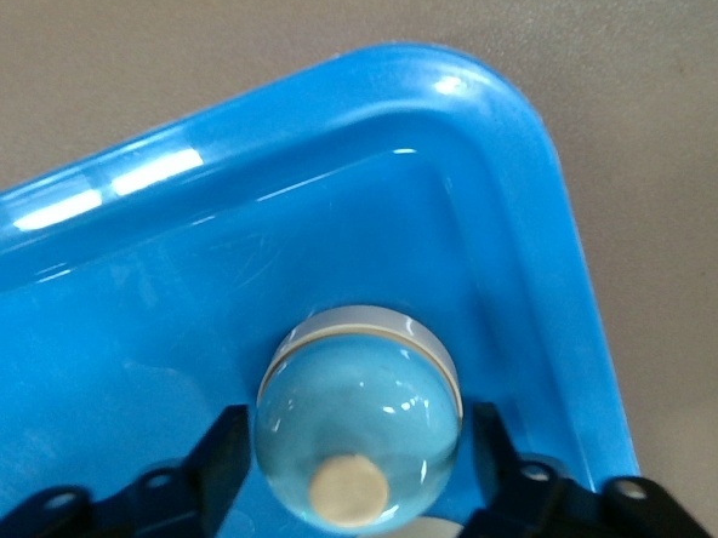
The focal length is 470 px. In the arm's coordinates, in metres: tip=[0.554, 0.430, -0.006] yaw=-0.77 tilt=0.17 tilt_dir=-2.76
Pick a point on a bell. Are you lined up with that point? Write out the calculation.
Bell: at (358, 423)
Where the gripper would land: (359, 419)
Gap right in the picture ≈ 0.005 m
Gap up in the picture ≈ 0.026 m
Picture right, in the arm's axes = (cos(yaw), sin(yaw)) = (cos(-0.77), sin(-0.77)) = (0.718, -0.696)
Picture up, in the arm's axes = (-sin(yaw), cos(yaw)) = (0.696, 0.718)
Move = gap right · picture right + gap up · picture up = 0.005 · (0.718, -0.696) + 0.026 · (0.696, 0.718) = (0.022, 0.015) m
Target = tip + move = (0.554, 0.430) + (0.022, 0.015) = (0.576, 0.445) m
Distance to move = √(0.022² + 0.015²) = 0.027 m
Lined up (within 0.02 m)? 0.027 ≥ 0.02, so no
